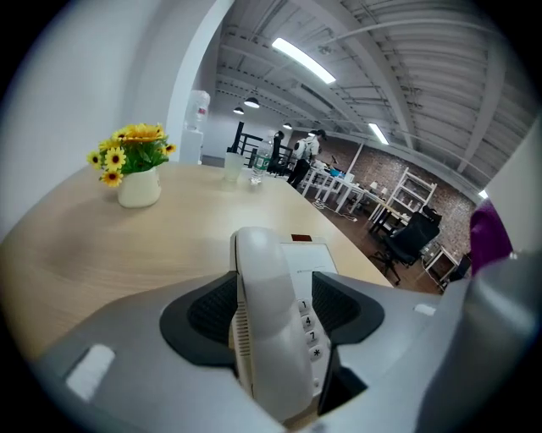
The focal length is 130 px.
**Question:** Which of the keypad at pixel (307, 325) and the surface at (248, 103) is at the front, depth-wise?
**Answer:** The keypad at pixel (307, 325).

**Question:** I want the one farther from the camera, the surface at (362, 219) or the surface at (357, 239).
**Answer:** The surface at (362, 219).

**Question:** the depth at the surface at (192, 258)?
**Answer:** 18 cm.

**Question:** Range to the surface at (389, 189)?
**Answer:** 330 cm.

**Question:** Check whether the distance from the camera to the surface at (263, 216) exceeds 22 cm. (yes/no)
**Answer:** Yes.

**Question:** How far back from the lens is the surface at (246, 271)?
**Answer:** 11 cm.

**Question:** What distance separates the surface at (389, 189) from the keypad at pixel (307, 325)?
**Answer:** 503 cm.

